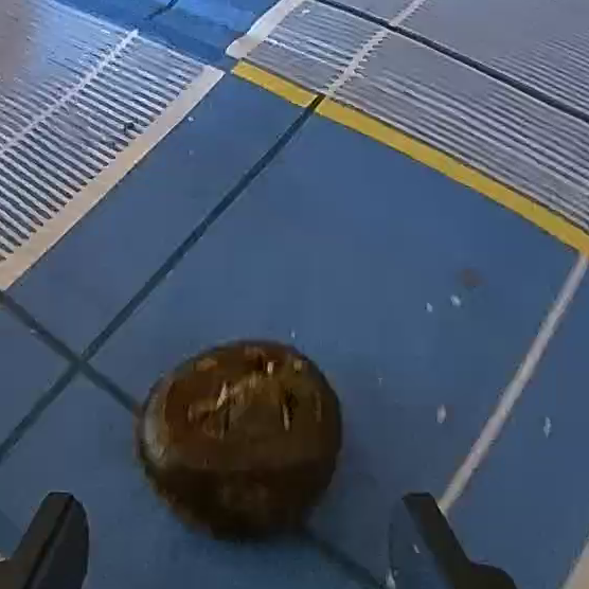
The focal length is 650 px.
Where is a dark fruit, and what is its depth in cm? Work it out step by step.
Location: (242, 440)
Edge pixels: (135, 440), (342, 440)
Size in the image = 342 − 135 = 207 px
Actual size ≈ 4.5 cm
Distance from the camera = focal length × actual size / size in the image = 650 × 4.5 / 207 = 14.1 cm
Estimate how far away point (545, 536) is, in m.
0.135
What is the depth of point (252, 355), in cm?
14.4
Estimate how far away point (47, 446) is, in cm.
16.0
